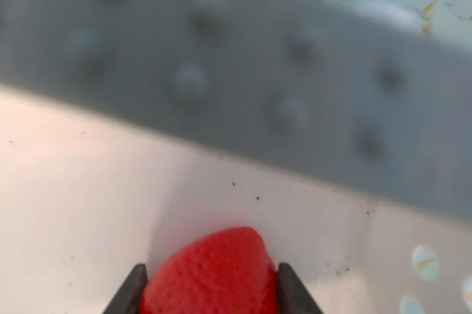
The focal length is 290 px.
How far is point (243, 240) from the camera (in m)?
0.091
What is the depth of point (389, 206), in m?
0.106
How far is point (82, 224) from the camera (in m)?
0.096
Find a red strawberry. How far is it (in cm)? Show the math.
Pixel: (208, 301)
Endpoints: (141, 303), (276, 303)
Size in the image = 276 - 141 = 135 px
Physical size ~ 3.7 cm
Depth = focal length * physical size / size in the image = 290 * 3.7 / 135 = 7.9 cm
